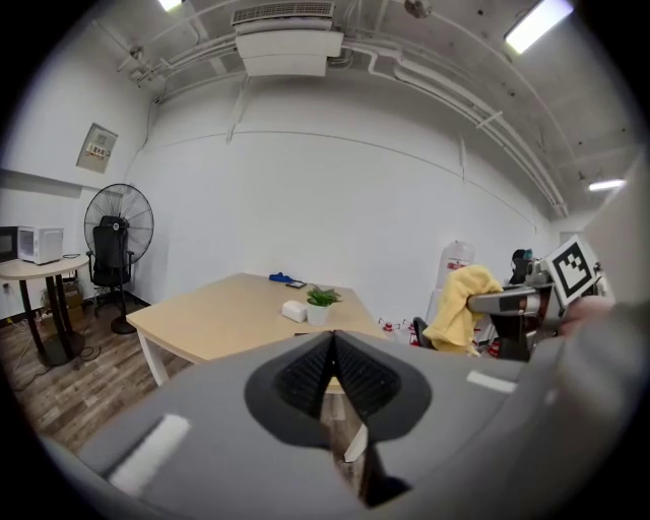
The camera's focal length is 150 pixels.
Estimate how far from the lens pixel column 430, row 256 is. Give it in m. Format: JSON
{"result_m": 1.32}

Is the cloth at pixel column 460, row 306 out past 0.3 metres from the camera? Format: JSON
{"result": false}

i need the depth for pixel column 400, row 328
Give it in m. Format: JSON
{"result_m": 1.20}

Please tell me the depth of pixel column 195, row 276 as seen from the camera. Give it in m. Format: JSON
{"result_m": 1.28}

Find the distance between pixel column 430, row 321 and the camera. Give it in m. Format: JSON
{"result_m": 1.27}

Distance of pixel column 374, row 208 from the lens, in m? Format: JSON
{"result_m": 1.28}

